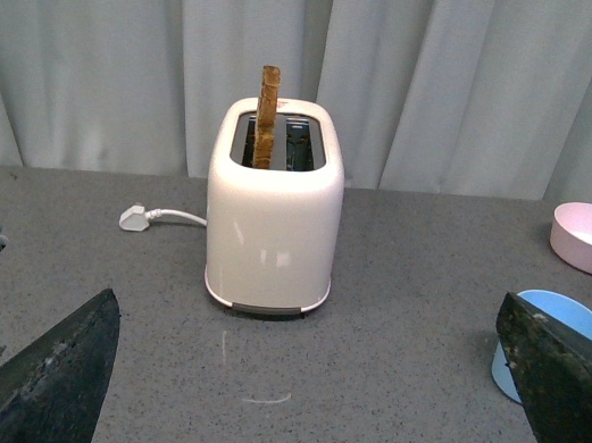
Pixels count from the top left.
Shift the hand to face the blue cup: how much over and up or down, in m? Count right and up as positive.
(0.259, -0.201)
How far off is the blue cup from whoever took this picture, in m?
0.406
